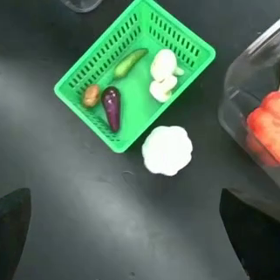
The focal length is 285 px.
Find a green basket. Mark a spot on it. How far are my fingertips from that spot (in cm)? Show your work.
Where the fingertips would meet: pixel (132, 204), depth ≈ 10.9 cm
Green basket: pixel (81, 83), depth ≈ 35.7 cm
Ahead = object depth - fingertip depth = 35.7 - 10.9 = 24.8 cm
Right of the fingertips ≈ -4.0 cm
Down from the fingertips ≈ -11.0 cm
Straight-line distance = sqrt(ahead^2 + right^2 + down^2) = sqrt(24.8^2 + (-4.0)^2 + (-11.0)^2) = 27.4 cm
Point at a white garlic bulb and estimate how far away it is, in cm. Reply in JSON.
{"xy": [165, 149], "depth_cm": 32.3}
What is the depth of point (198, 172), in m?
0.349
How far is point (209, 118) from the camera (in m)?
0.352
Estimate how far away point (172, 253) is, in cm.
34.6
